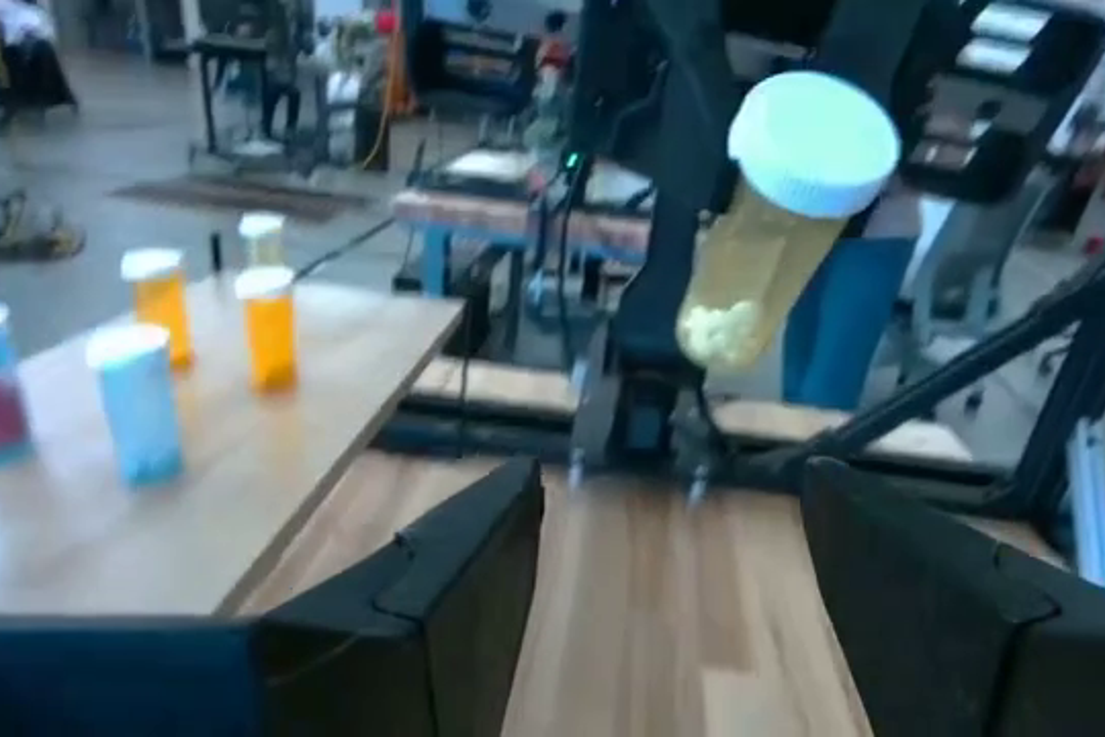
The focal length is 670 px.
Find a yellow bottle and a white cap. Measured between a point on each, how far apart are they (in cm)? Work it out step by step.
Yellow bottle: pixel (150, 265), depth ≈ 34.9 cm
White cap: pixel (813, 134), depth ≈ 11.4 cm
Difference across the image ≈ 28.5 cm
Depth difference = 34.9 − 11.4 = 23.5 cm
Distance = √(difference across the image² + depth difference²) = √(28.5² + 23.5²) = 36.9 cm
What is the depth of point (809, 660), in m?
0.426
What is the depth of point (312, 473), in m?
0.299
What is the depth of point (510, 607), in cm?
8.5
